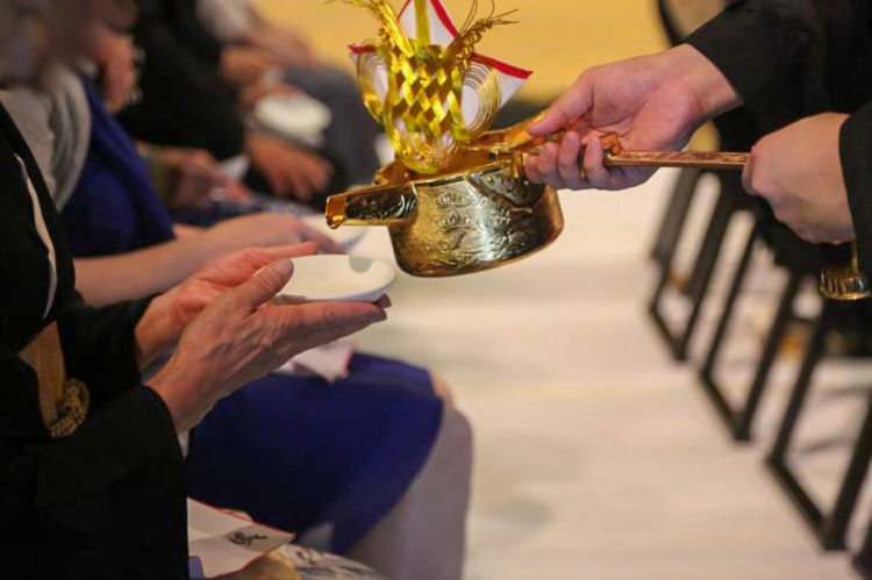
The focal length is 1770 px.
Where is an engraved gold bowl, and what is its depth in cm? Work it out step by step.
Position in the image: (455, 213)
Endpoints: (327, 213), (562, 215)
Span in the image = sqrt((562 - 327)^2 + (215 - 213)^2) = 235 px
True span ≈ 19.0 cm
Depth = focal length * true span / span in the image = 1770 * 19.0 / 235 = 143.1 cm
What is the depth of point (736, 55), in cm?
155.2
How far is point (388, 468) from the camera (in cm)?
171.8
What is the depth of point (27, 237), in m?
1.392
